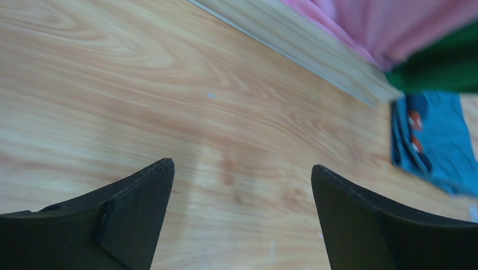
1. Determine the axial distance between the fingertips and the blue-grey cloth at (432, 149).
0.153 m
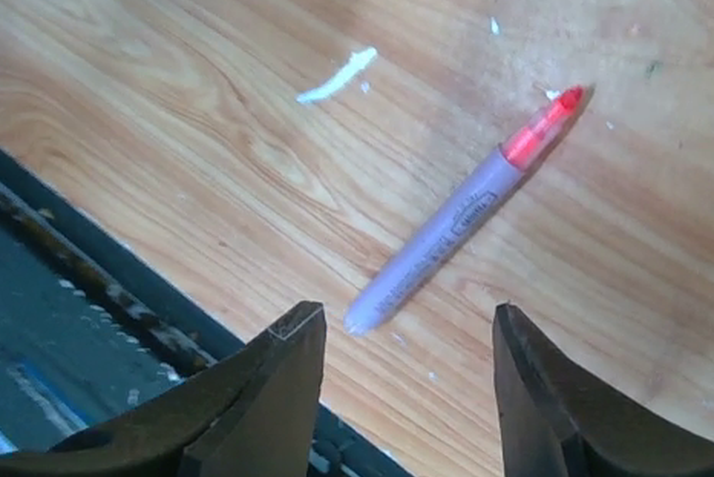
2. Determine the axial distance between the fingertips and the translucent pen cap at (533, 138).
0.050 m
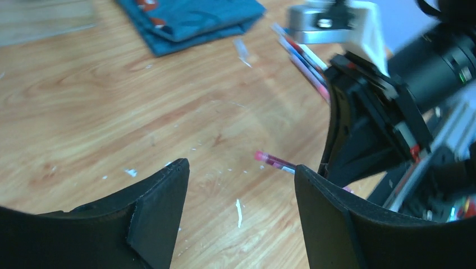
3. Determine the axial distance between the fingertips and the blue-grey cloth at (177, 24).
0.253 m
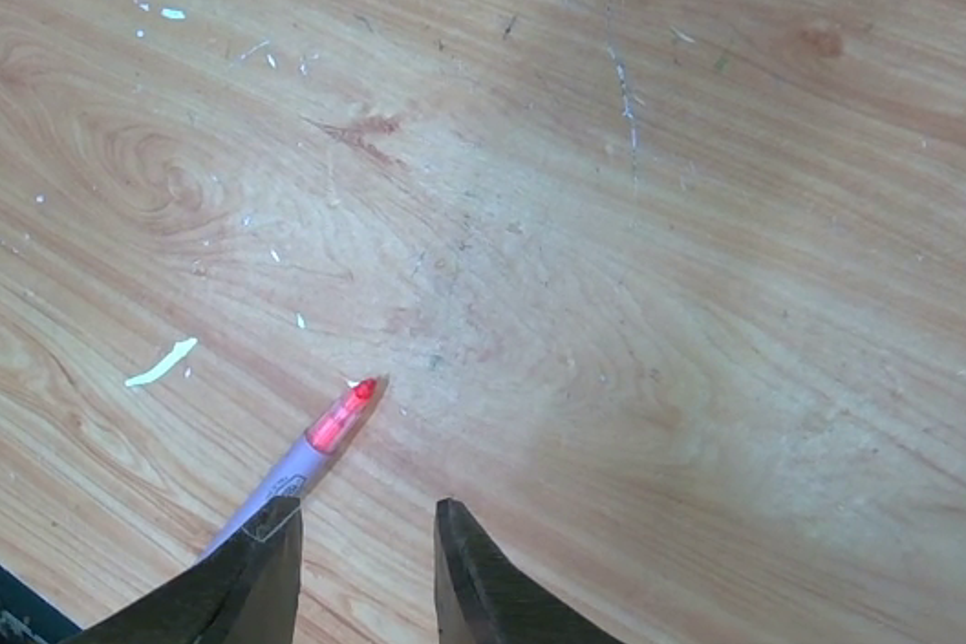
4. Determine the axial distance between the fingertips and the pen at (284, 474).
0.056 m
